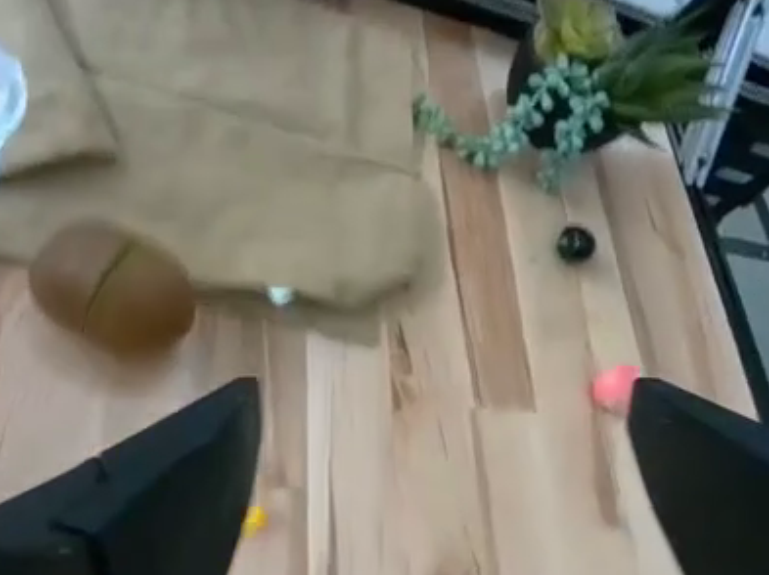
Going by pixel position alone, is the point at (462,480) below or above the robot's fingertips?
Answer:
below
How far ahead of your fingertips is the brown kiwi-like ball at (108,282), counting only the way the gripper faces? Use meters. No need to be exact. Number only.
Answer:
0.14
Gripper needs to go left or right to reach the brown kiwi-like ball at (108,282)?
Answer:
left
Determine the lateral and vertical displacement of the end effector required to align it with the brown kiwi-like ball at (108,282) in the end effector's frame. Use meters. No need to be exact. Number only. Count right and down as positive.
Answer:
(-0.12, 0.02)
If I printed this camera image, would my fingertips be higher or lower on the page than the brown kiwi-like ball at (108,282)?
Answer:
lower
